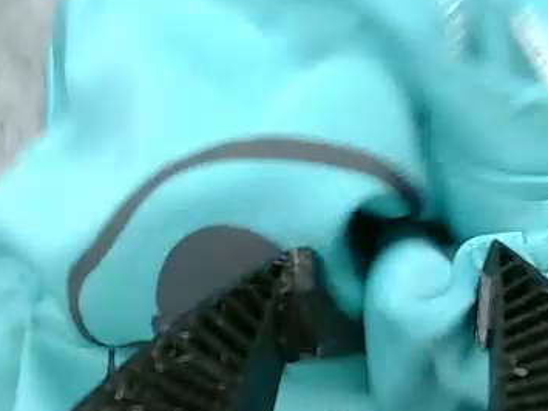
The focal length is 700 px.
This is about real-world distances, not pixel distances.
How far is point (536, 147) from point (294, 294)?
70mm

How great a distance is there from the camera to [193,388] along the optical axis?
97mm

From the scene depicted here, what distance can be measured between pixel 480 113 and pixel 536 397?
8.0 centimetres

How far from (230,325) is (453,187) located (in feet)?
0.245

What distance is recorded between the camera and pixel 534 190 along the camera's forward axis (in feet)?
0.503

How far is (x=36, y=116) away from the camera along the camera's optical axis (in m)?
0.282

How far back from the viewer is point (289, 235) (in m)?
0.142

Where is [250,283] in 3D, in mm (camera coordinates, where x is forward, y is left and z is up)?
(121, 4, -13)

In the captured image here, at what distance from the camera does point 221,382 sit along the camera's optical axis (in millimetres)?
98

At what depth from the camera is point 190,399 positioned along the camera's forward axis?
0.095 m

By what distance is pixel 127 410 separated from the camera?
0.093 metres

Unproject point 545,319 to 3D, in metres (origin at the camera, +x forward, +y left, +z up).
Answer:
(0.104, -0.041, -0.017)

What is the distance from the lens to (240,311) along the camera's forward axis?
114 millimetres

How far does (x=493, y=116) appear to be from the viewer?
153 millimetres

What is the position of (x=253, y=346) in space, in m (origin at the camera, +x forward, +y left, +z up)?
(0.105, 0.003, -0.021)
